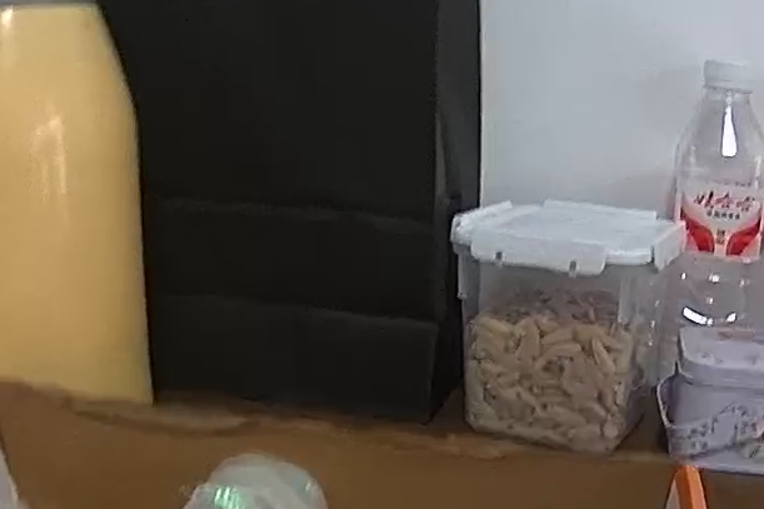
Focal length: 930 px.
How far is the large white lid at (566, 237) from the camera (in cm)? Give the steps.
Real size ≈ 13.0 cm
Edges: (452, 228), (681, 247)
Size in pixels = √((681 − 452)² + (247 − 228)²) = 230 px
Depth = focal length × real size / size in pixels = 930 × 13.0 / 230 = 52.6 cm
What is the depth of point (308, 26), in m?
0.531
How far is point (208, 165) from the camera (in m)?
0.577
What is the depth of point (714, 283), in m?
0.550
